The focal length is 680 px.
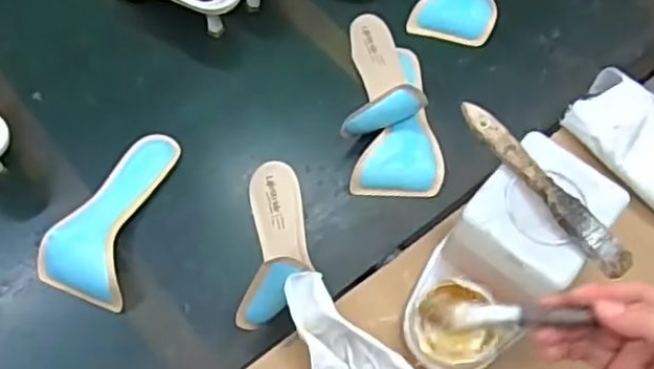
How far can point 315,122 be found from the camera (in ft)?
2.435

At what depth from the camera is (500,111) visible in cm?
75.0

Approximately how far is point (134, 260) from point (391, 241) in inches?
9.82

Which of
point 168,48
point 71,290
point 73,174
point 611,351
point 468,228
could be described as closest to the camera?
point 611,351

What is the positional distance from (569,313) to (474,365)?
0.550 ft

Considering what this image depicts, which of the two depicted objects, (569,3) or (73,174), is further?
(569,3)

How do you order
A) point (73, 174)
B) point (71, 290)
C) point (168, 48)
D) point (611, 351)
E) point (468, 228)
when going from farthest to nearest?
point (168, 48) > point (73, 174) > point (71, 290) > point (468, 228) > point (611, 351)

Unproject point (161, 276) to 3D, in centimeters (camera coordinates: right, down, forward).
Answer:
(-15.7, 8.7, 64.6)

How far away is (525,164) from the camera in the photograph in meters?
0.548

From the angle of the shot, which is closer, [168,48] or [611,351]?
[611,351]

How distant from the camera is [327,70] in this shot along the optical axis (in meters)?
0.773

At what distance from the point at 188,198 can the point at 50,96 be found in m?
0.207

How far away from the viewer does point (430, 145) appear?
70.2 cm

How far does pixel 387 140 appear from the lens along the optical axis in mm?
685

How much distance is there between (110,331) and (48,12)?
1.358 ft

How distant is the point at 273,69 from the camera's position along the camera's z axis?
78.1cm

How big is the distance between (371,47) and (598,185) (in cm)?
32.2

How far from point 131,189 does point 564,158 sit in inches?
15.97

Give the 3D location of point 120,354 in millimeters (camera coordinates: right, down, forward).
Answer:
(-184, 152, 605)

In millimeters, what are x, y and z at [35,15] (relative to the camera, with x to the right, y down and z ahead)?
(-347, -201, 807)

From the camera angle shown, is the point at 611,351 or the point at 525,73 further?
the point at 525,73

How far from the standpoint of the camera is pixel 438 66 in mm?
774

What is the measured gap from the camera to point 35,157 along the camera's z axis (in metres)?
0.715
